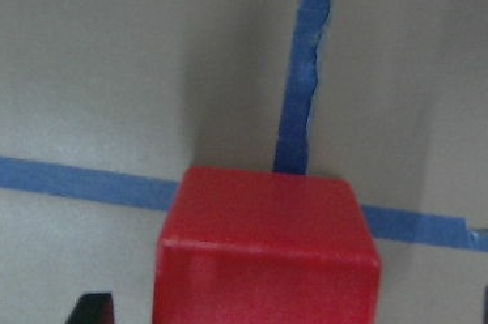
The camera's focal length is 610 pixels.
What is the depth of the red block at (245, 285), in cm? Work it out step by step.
Physical size ≈ 4.8 cm
Edges: (156, 280), (375, 294)
Apparent size = √((375 - 156)² + (294 - 280)²) = 219 px
Distance from the camera = focal length · physical size / apparent size = 610 · 4.8 / 219 = 13.4 cm
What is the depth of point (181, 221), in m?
0.141
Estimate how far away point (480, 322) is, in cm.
18.6
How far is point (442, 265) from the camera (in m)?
0.183
